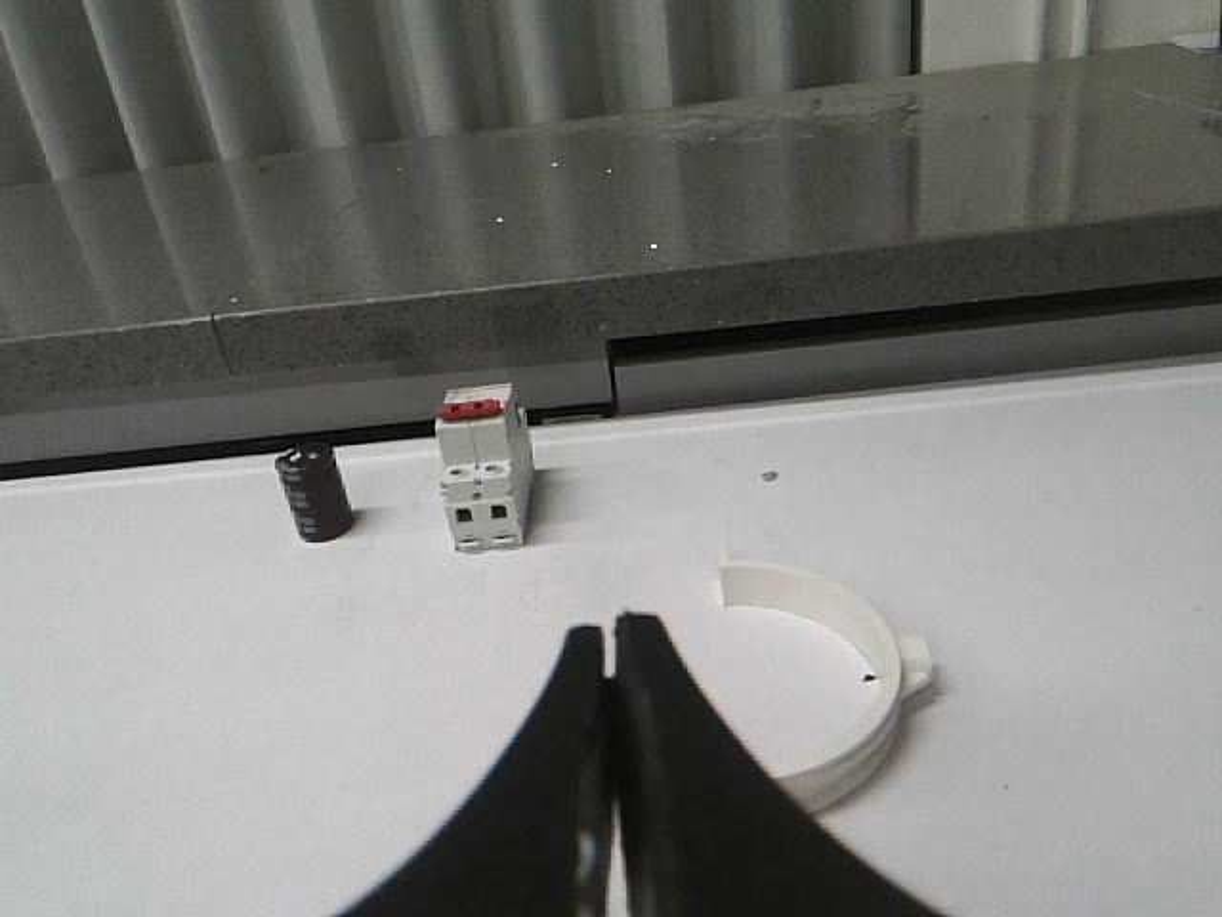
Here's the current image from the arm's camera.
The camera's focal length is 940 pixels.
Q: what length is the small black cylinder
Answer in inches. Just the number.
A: 2.1
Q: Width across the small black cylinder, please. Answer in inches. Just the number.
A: 1.1
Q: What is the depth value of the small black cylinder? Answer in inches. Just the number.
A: 19.3
